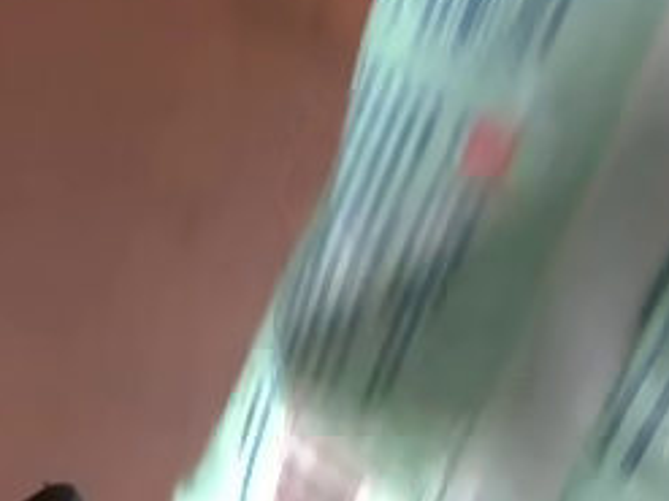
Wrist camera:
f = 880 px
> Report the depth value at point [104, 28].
About 15.2 centimetres
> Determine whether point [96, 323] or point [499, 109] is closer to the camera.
Point [499, 109]
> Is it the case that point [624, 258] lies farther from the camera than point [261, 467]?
No
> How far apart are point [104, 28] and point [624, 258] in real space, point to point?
About 9.5 centimetres
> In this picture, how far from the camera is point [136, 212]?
About 15.5 centimetres
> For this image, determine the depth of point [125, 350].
About 16.1 centimetres
